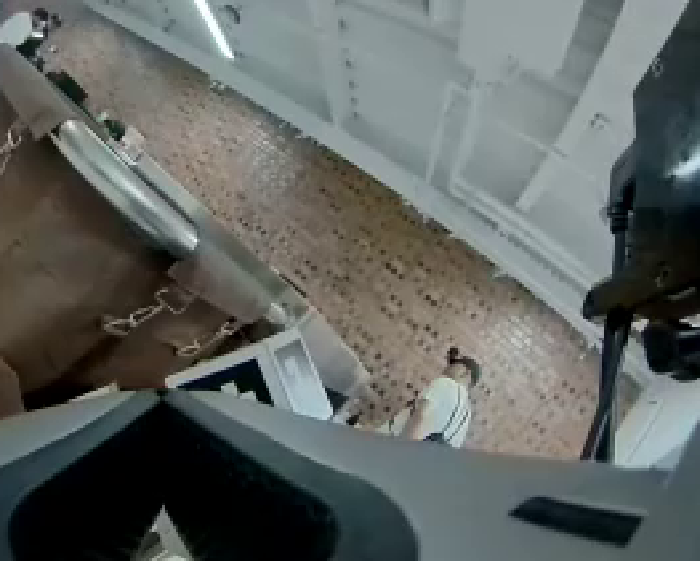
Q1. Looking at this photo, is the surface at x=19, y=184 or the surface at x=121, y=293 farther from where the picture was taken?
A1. The surface at x=121, y=293 is farther.

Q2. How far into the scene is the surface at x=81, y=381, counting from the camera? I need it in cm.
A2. 25.6 cm from the camera.

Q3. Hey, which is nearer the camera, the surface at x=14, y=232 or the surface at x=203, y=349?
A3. That would be the surface at x=14, y=232.

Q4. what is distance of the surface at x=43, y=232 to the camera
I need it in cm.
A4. Its depth is about 17.7 cm.

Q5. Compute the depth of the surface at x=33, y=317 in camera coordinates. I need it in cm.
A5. 19.3 cm or so.

